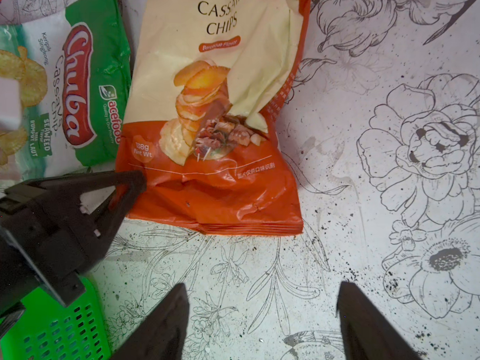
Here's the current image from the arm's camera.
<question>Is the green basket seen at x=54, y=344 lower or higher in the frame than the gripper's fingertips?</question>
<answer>lower</answer>
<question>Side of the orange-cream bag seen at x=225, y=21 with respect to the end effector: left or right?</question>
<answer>left</answer>
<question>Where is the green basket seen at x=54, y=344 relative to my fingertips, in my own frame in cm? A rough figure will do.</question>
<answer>left by 19, down by 15, forward by 6</answer>
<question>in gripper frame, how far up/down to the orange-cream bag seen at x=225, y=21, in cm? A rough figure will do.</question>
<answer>up by 10</answer>
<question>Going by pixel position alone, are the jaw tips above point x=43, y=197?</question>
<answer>no</answer>
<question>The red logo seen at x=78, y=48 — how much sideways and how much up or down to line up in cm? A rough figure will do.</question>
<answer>left by 22, up by 8</answer>
